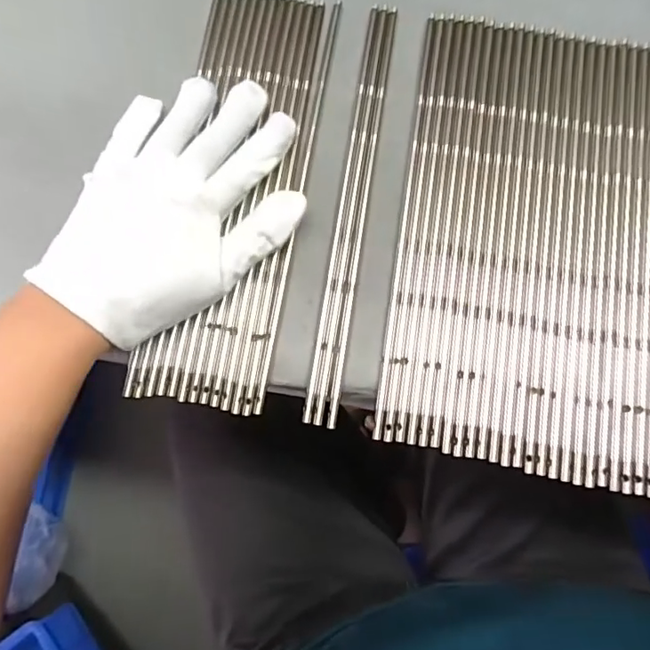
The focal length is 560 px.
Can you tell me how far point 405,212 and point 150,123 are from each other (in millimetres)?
156

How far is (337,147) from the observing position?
0.326 m

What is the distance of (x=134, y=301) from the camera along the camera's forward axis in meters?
0.273

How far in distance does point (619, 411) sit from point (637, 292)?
0.065 metres

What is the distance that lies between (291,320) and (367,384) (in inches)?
2.17

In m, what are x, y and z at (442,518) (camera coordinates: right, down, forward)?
(0.095, 0.156, 0.453)

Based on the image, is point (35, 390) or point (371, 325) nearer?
point (35, 390)

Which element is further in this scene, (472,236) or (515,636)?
(472,236)

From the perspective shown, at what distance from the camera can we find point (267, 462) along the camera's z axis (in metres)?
0.530

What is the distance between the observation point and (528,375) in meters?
0.295

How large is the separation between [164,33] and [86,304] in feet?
0.667

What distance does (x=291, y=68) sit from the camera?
0.337m

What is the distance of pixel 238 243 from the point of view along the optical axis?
29.2 cm

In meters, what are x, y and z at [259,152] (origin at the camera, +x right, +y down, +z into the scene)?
(-0.037, -0.097, 0.311)

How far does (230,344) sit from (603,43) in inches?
10.96

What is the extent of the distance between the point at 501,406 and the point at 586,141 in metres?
0.159

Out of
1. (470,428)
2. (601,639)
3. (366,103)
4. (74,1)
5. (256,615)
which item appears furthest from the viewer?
(256,615)

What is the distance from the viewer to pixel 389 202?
0.319 metres

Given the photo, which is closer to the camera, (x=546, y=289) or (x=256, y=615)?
(x=546, y=289)

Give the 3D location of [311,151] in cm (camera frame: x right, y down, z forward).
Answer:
(-0.8, -10.2, 32.7)

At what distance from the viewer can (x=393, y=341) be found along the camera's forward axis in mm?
302

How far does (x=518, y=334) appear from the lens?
300mm

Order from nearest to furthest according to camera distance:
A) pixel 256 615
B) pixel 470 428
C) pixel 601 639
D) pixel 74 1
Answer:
pixel 601 639 → pixel 470 428 → pixel 74 1 → pixel 256 615
